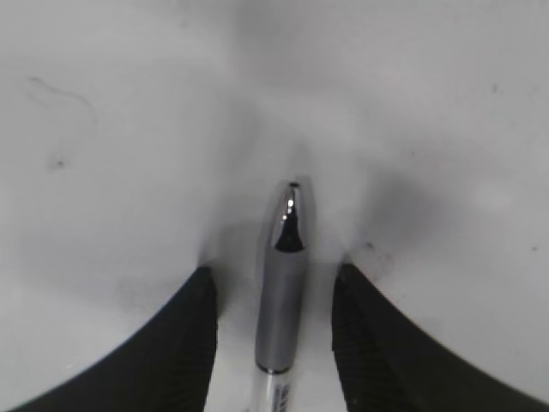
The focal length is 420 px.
Who is nearer to the camera, pixel 99,60 or pixel 416,360? -> pixel 416,360
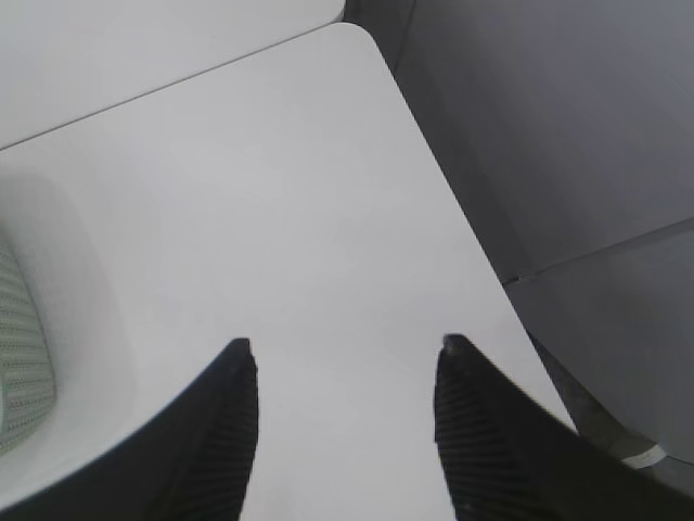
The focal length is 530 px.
Who is nearer to the camera, pixel 27,38 or pixel 252,421? -> pixel 252,421
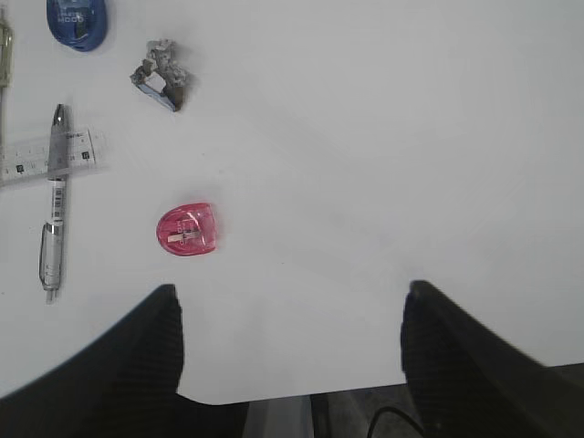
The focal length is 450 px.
Who is nearer to the camera, pixel 521,365 or pixel 376,136? -> pixel 521,365
